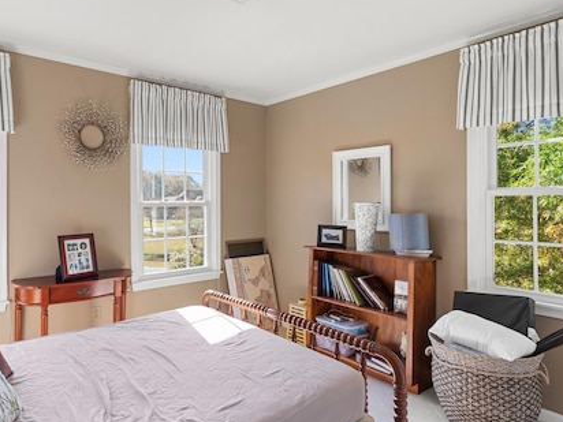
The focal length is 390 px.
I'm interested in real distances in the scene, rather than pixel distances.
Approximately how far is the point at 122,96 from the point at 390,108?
2272 mm

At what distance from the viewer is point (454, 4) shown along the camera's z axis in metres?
2.40

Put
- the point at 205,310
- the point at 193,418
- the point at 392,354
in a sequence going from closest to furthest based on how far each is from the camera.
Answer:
1. the point at 193,418
2. the point at 392,354
3. the point at 205,310

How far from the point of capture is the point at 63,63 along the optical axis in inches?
112

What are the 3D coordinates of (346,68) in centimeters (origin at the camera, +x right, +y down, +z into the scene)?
(54, -124, 345)

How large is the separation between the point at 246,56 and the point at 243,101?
44.9 inches

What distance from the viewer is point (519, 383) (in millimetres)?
2394

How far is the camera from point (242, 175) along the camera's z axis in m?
4.19

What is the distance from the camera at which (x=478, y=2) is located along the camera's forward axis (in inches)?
93.9

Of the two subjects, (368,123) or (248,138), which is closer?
(368,123)

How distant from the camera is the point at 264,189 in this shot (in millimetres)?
4428

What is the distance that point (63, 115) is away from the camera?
2862mm

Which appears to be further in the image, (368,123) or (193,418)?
(368,123)

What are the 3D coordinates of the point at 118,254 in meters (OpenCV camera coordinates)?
(-1.42, 0.38, 3.21)

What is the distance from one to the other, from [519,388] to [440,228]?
112cm

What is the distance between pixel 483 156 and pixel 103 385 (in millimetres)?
2750

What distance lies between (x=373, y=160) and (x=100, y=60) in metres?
2.44

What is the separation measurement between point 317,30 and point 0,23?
2079mm

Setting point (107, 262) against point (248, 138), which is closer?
point (107, 262)

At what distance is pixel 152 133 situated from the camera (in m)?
3.34

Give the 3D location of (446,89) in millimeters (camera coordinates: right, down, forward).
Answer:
(1188, -907, 3044)

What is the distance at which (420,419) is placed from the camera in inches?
105

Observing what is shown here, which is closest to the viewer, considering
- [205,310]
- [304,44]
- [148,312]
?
[205,310]
